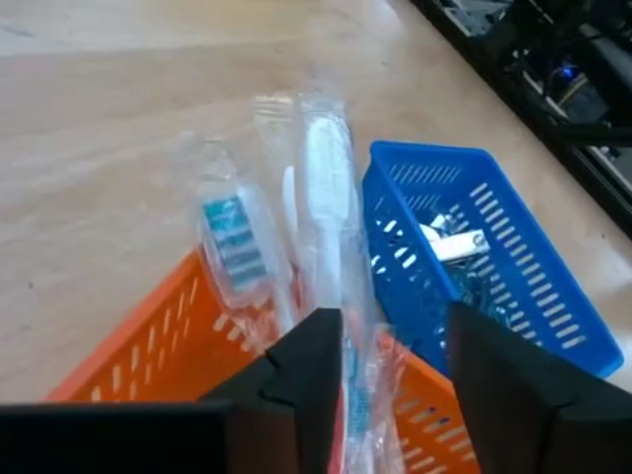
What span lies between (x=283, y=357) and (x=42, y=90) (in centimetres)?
21.3

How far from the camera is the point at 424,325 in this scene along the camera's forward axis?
0.662ft

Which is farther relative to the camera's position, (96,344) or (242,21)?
(242,21)

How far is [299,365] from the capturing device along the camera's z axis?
7.2 centimetres

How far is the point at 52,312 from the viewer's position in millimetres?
168

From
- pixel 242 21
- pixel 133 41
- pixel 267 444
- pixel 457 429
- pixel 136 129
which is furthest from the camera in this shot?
pixel 242 21

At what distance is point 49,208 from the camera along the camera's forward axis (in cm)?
18.8

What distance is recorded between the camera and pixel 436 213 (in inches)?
11.62

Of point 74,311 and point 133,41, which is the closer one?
point 74,311

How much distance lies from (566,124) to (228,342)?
518mm

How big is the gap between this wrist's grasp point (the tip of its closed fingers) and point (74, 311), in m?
0.130

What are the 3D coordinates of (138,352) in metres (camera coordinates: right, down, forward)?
(-0.052, 0.034, 0.130)

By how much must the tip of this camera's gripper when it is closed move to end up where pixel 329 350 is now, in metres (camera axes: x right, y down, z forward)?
(-0.017, 0.002, -0.026)

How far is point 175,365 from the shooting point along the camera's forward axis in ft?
0.545

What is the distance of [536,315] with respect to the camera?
0.837 feet

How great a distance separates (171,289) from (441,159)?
18.9 centimetres

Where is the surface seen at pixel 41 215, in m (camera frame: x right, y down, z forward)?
(-0.113, -0.009, 0.186)

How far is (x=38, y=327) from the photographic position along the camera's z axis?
0.164 meters

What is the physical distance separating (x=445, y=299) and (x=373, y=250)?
57 millimetres

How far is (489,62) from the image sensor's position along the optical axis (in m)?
0.528

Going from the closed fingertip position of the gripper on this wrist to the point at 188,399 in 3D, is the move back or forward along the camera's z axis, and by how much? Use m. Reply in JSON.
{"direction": "forward", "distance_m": 0.060}

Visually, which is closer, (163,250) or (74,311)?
(74,311)

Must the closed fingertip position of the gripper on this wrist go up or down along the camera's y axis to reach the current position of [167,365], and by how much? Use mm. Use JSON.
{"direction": "down", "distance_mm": 26}

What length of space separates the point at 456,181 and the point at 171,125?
182mm

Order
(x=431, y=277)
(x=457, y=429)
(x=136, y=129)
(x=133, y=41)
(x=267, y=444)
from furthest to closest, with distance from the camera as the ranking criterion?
(x=133, y=41), (x=136, y=129), (x=431, y=277), (x=457, y=429), (x=267, y=444)

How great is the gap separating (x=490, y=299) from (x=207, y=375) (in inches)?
7.37

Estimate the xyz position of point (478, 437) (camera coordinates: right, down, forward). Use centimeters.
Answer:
(3.3, 4.0, 8.2)
